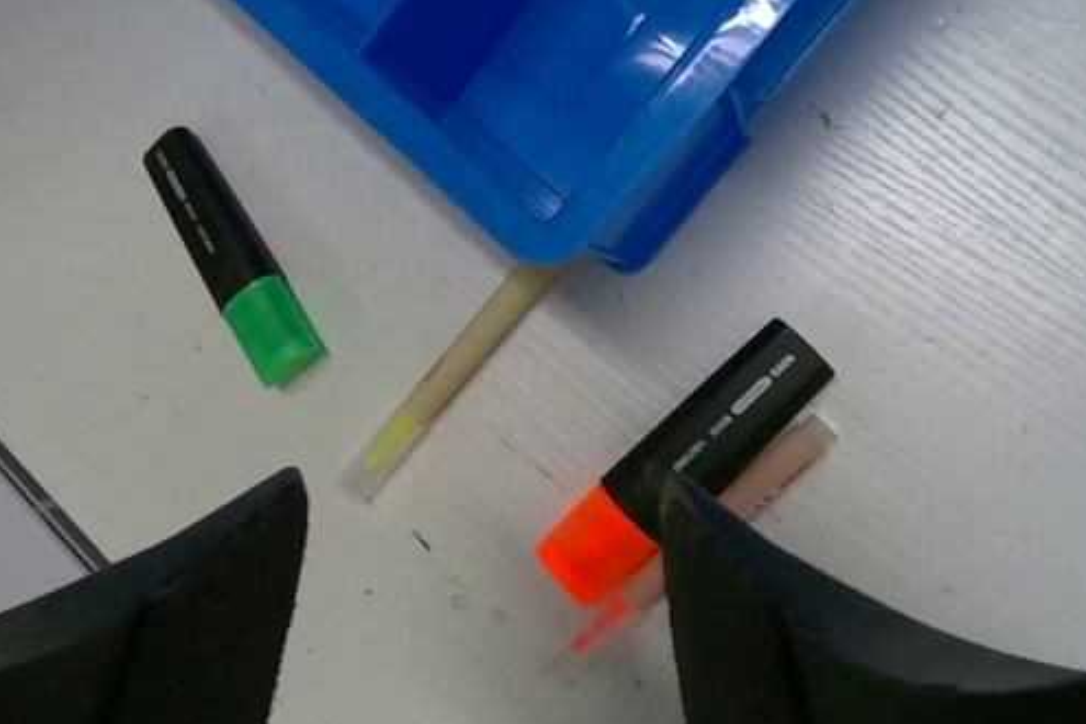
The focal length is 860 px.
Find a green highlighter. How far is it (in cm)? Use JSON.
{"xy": [246, 284], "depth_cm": 30.8}
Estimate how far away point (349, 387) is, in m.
0.311
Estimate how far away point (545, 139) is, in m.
0.276
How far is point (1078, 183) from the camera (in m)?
0.227
